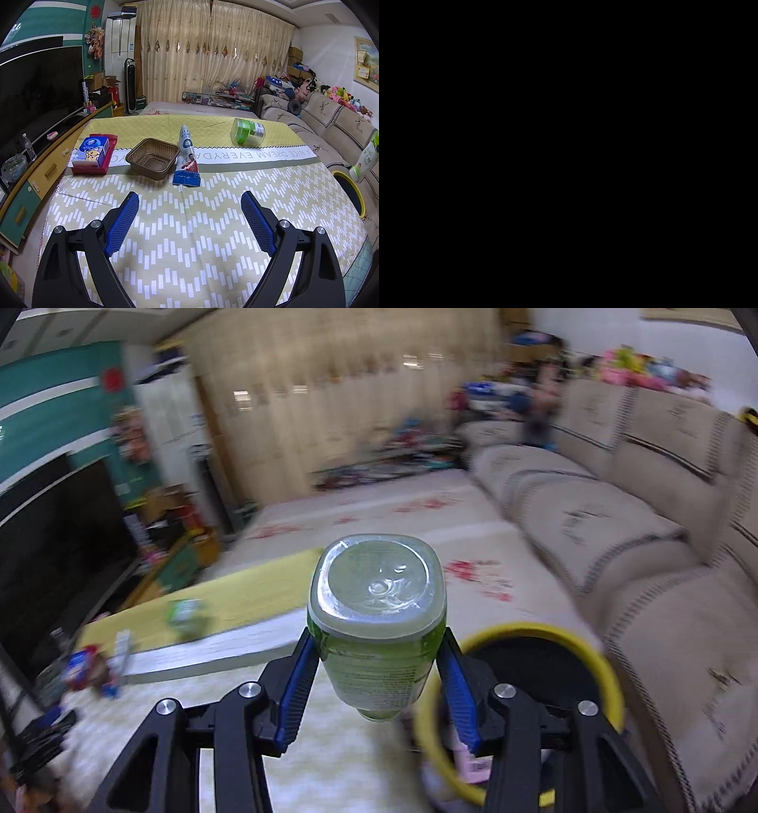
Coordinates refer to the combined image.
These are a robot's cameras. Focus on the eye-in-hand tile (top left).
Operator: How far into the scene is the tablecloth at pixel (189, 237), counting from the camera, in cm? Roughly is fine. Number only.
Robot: 14
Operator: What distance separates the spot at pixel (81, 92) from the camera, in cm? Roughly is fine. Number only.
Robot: 133
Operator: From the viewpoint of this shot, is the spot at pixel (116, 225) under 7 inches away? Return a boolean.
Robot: True
